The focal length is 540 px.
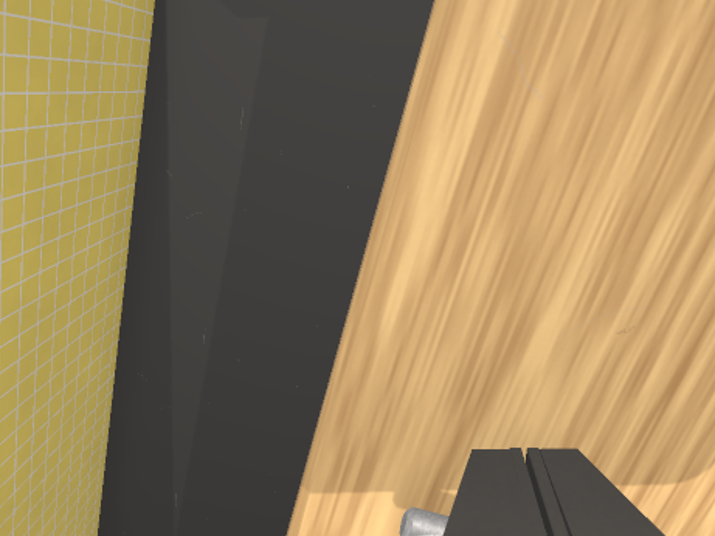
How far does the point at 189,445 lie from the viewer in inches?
32.98

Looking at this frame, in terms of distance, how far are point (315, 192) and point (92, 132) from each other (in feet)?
0.81

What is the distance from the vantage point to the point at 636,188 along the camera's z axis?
0.08 m

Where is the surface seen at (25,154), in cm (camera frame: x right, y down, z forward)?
(-27.6, -9.4, 49.5)

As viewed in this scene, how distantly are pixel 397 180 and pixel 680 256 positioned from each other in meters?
0.05

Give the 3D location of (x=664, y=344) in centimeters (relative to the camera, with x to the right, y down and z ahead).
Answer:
(5.3, 1.3, 8.7)

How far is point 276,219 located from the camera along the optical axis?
717mm

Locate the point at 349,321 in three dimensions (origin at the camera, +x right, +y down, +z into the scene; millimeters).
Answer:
(-1, 9, 92)

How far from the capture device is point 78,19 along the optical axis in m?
0.52

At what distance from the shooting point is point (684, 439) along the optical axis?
92 mm

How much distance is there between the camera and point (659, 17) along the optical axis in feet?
0.24

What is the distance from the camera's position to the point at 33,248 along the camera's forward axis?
53.9 cm

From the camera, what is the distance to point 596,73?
2.98 inches

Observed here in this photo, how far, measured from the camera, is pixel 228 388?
801 millimetres
